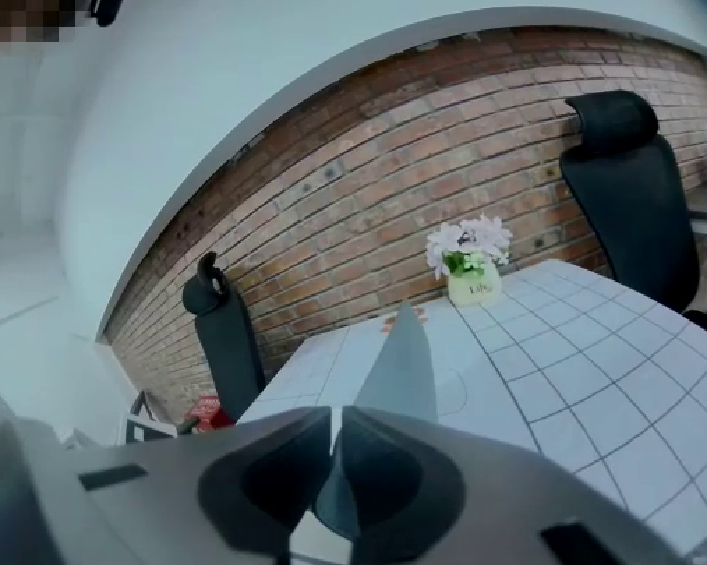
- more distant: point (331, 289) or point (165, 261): Point (165, 261).
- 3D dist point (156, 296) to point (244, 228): 83.2 cm.
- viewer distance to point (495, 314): 37.9 cm.
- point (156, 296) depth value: 93.7 cm.
